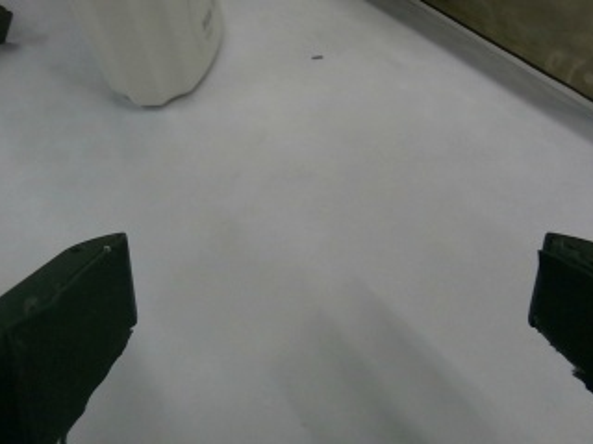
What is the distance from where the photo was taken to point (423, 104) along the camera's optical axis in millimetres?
191

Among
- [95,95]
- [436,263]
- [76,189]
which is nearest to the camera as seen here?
[436,263]

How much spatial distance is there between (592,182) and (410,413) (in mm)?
124

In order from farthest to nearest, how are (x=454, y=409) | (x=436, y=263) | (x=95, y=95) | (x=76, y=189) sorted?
(x=95, y=95) > (x=76, y=189) > (x=436, y=263) > (x=454, y=409)

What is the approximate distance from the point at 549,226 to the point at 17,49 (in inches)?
10.94

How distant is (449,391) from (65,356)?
0.112 meters

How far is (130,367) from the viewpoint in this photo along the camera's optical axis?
13.4 centimetres

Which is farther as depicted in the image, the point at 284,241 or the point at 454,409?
the point at 284,241

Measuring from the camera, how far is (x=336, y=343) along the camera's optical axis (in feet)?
0.448

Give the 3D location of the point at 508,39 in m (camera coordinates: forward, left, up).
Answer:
(0.199, -0.105, 0.091)

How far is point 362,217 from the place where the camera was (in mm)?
161

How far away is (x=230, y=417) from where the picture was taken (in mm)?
126

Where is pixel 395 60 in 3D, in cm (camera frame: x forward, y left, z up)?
(20.7, -5.1, 8.4)

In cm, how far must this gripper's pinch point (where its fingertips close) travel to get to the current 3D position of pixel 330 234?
4.6

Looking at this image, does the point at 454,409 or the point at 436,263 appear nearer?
the point at 454,409

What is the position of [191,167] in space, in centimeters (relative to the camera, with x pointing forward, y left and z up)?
(17.5, 4.6, 2.4)

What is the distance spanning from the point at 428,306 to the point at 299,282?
0.047 metres

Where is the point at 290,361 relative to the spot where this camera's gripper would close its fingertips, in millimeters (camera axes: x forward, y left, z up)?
(22, 11, -40)

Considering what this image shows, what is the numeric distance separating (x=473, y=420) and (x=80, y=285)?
0.389 feet

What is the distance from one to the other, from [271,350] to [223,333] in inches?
0.70

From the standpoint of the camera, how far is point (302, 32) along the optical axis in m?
0.220

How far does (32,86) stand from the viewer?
0.672 ft

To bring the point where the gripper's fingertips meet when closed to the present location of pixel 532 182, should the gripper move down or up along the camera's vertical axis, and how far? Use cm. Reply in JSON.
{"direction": "up", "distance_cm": 2.3}

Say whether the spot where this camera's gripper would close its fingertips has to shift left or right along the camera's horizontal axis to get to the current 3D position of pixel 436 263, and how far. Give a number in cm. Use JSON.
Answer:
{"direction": "right", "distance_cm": 4.4}

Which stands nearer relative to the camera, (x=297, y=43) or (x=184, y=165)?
(x=184, y=165)

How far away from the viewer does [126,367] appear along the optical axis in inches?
5.27

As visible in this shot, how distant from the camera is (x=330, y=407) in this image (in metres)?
0.127
